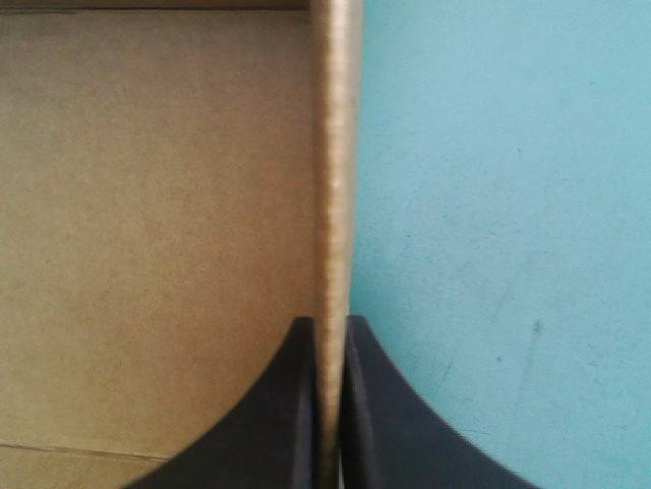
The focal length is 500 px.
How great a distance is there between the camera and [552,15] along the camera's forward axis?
46.1cm

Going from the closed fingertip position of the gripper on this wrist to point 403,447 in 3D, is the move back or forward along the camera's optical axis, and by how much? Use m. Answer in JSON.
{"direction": "back", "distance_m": 0.053}

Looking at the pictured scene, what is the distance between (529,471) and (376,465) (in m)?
0.355

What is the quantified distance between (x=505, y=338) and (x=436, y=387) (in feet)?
0.211

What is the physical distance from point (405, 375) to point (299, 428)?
33.1 centimetres

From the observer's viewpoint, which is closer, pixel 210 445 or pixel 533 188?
pixel 210 445

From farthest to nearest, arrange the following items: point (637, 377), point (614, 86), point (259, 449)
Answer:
point (614, 86), point (637, 377), point (259, 449)

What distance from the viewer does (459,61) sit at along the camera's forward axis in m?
0.459

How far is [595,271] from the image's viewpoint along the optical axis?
0.393 meters

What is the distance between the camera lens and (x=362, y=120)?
45.3 centimetres

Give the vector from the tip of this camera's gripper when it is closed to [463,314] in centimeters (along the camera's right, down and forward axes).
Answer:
(10.8, 4.1, 27.3)

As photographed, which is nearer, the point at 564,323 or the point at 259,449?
the point at 259,449

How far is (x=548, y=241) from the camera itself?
15.89 inches

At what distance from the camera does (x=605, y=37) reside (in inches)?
17.69

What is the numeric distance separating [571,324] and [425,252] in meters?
0.120

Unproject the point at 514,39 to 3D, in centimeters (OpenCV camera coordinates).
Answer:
(17.2, -16.4, 45.9)

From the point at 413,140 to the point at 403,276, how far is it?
0.122 m

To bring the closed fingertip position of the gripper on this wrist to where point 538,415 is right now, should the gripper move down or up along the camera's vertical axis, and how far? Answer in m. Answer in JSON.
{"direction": "down", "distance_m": 0.109}

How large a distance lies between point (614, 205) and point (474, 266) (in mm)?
122

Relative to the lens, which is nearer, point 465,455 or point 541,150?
point 465,455

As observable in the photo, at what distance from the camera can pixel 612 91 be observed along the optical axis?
0.434m

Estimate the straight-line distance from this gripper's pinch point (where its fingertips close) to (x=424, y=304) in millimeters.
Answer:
291

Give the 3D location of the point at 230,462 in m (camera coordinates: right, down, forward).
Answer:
(-0.012, 0.031, 0.064)

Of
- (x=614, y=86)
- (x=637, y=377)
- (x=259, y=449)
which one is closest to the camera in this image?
(x=259, y=449)

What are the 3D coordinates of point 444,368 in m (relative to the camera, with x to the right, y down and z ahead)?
(0.092, 0.112, 0.385)

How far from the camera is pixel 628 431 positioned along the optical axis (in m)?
0.360

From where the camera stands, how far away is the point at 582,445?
36.0 centimetres
